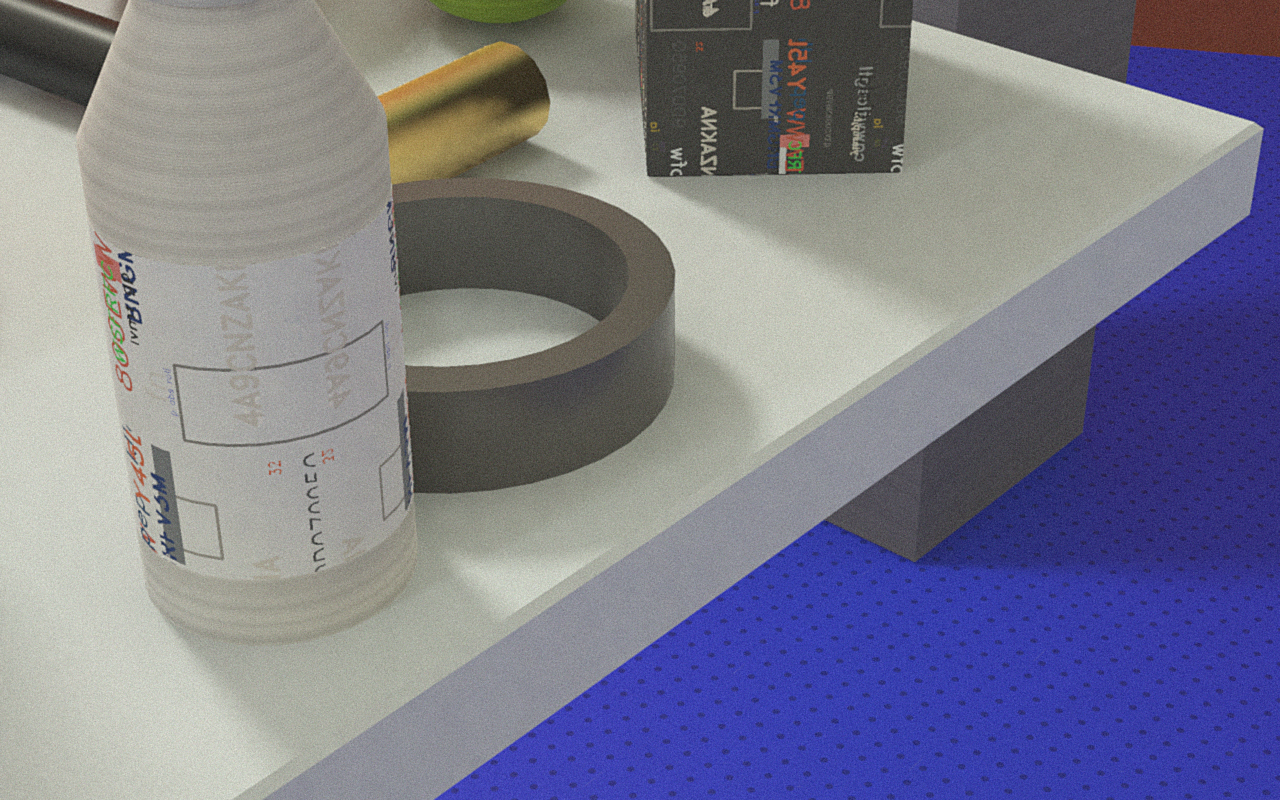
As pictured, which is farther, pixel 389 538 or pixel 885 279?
pixel 885 279

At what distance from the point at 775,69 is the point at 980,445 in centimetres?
141.4

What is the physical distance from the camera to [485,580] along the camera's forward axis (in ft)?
1.333

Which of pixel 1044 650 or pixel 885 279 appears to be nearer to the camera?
pixel 885 279

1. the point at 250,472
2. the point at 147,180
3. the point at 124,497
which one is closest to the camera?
the point at 147,180

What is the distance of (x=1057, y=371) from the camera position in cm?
199.0

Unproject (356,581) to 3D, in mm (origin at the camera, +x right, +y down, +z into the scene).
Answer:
(-52, 33, 390)

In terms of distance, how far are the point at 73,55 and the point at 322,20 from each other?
243mm

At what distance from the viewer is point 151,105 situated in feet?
1.122

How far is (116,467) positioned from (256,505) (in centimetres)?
7.8

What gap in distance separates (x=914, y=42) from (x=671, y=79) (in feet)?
0.392

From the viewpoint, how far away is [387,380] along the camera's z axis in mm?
379

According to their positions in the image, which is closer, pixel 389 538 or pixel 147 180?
pixel 147 180

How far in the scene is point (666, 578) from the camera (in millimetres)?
430

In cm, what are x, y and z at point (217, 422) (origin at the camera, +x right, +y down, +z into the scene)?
(-7.2, 0.4, 36.4)

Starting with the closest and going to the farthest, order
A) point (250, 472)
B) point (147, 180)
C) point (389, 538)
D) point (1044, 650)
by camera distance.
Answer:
point (147, 180)
point (250, 472)
point (389, 538)
point (1044, 650)

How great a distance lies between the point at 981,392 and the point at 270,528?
0.199 m

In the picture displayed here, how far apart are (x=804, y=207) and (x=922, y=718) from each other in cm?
124.1

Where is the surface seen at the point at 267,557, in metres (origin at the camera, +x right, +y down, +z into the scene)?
(-0.066, 0.028, 0.379)

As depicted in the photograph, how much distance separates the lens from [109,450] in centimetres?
44.5

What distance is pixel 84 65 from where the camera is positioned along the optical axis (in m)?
0.571

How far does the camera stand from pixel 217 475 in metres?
0.370

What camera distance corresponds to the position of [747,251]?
0.519 m
